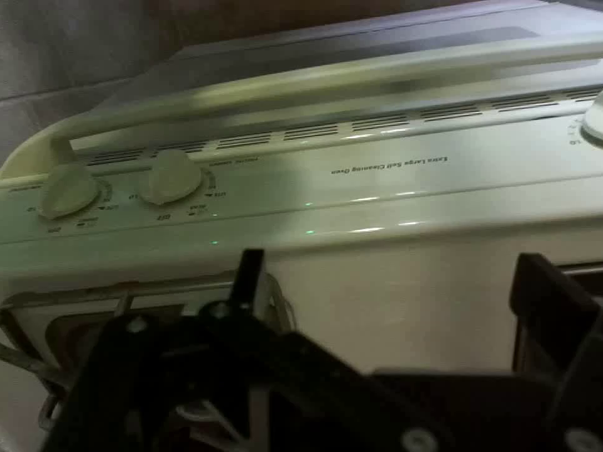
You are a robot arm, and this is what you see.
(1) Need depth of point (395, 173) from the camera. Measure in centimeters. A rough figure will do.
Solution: Around 35 centimeters.
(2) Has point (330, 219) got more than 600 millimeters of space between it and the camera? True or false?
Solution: false
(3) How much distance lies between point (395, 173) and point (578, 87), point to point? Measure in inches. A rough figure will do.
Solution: I get 7 inches.
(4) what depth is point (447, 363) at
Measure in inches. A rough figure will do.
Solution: That's 15 inches.
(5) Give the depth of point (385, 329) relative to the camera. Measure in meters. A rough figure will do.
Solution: Approximately 0.36 meters.
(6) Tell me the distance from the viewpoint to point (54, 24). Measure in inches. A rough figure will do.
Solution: 34 inches or so.
